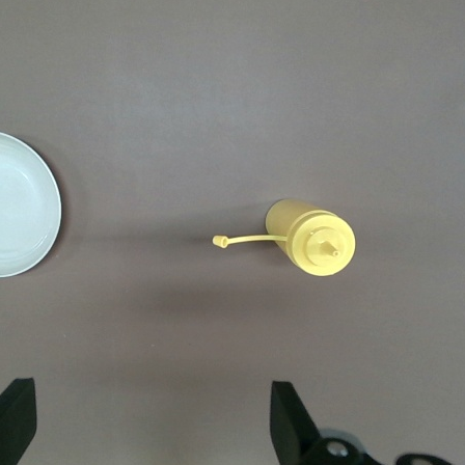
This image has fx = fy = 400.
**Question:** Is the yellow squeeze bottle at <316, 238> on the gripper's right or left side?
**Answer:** The answer is right.

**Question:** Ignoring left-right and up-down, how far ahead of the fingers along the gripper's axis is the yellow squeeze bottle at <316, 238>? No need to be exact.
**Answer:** About 22 centimeters, forward only.

